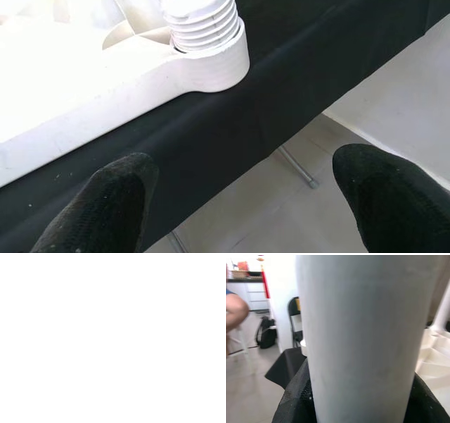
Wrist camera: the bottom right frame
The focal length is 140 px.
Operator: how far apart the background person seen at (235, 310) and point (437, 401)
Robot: Roughly 1161 millimetres.
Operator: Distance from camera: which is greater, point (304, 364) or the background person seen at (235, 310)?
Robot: The background person seen at (235, 310).
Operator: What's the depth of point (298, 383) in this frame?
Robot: Roughly 63 millimetres.
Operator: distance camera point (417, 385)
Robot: Roughly 65 millimetres.
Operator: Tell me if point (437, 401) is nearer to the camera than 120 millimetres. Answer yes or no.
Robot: Yes.
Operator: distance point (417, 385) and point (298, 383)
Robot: Roughly 54 millimetres.
